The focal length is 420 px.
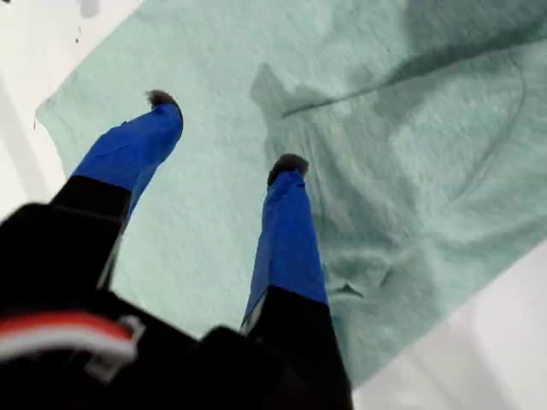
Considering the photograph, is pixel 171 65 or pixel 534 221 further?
pixel 171 65

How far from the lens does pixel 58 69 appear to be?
359 millimetres

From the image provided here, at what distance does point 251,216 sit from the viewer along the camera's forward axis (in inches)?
10.90

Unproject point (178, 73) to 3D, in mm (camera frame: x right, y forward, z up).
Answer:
(-64, 291, 91)

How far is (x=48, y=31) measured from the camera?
35.7 cm

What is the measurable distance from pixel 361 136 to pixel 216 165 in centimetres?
10.2

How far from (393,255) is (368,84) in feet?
0.31

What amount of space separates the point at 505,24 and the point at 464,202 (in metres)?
0.08

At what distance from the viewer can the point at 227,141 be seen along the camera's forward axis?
0.911 ft

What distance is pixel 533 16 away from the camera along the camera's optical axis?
0.19 m

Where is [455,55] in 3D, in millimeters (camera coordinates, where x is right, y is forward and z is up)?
(90, 207, 73)

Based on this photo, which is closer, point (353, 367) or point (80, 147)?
point (353, 367)

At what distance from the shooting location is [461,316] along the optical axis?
230mm

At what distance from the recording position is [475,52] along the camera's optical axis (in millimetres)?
203

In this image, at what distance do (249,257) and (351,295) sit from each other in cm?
7.5

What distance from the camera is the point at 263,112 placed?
0.26 meters

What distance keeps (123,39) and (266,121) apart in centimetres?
13.6

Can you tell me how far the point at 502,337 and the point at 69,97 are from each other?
0.36 m

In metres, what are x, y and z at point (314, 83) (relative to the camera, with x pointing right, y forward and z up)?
(0.026, 0.243, 0.071)

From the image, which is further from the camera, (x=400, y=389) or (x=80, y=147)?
(x=80, y=147)

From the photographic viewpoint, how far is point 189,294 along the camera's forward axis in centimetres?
32.7
